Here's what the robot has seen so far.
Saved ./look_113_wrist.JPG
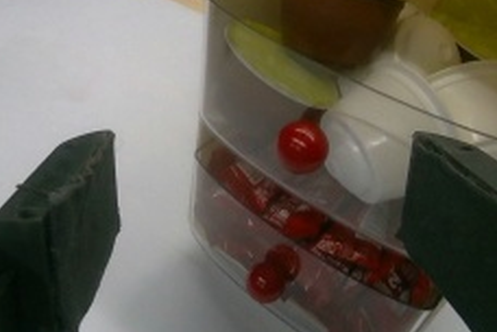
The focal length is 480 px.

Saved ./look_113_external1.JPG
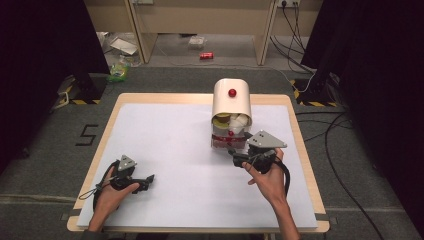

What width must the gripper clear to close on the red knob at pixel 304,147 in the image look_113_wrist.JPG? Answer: roughly 0.6 inches
